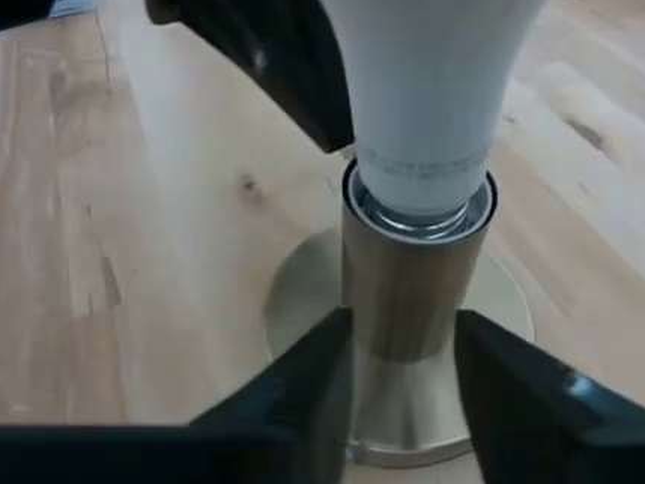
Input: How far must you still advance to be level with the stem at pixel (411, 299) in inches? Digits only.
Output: 1.0
